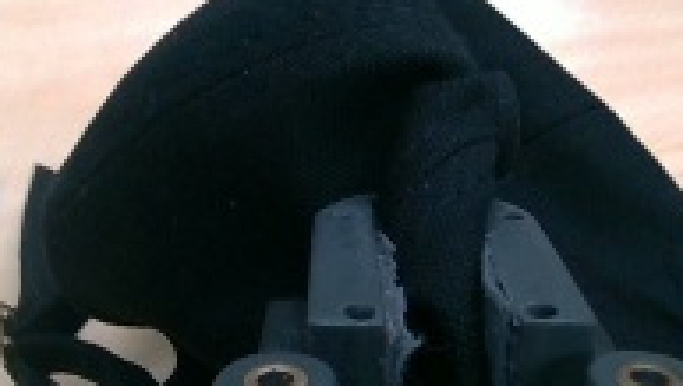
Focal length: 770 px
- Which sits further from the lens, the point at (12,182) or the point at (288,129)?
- The point at (12,182).
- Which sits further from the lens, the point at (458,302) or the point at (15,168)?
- The point at (15,168).
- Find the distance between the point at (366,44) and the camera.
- Approx. 11.8 centimetres.
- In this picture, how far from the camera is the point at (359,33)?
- Approx. 12.0 centimetres.
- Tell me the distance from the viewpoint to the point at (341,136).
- Approx. 12.0 centimetres.
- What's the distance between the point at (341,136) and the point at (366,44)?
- Approx. 1.5 centimetres.
